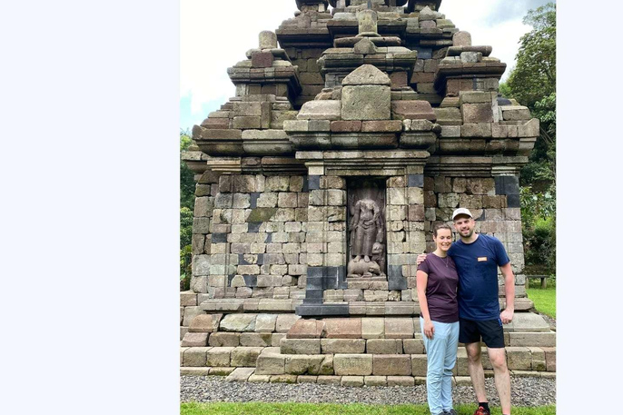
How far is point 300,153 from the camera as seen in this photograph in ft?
22.8

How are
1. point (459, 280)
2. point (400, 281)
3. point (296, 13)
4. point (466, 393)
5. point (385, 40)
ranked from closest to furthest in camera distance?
point (459, 280) < point (466, 393) < point (400, 281) < point (385, 40) < point (296, 13)

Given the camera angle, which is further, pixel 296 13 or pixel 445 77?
pixel 296 13

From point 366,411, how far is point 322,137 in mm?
3901

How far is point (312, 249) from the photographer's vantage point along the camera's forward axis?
6.81m

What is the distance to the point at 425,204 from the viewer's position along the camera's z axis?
7.34 metres

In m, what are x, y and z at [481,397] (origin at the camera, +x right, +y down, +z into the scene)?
(1.72, 1.92, 4.40)

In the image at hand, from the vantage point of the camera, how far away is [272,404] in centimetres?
510

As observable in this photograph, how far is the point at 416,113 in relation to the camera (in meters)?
6.84

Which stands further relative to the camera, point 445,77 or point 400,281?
point 445,77

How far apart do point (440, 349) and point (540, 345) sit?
10.3 ft

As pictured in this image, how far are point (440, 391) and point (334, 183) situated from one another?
3509 millimetres

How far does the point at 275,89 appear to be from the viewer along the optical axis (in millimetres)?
8332

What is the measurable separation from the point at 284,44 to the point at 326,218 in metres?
4.90

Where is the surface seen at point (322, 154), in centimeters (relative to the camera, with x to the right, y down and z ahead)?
(18, -84, 689)

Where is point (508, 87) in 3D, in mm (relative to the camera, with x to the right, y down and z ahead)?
(9672, -5898, 21201)

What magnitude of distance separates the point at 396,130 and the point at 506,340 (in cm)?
356

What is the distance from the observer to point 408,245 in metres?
6.69

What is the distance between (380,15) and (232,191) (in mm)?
4940

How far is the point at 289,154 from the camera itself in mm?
7630

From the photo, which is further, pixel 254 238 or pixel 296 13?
pixel 296 13

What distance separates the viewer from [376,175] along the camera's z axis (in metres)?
6.89

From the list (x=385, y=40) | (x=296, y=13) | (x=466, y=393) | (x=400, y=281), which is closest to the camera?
(x=466, y=393)
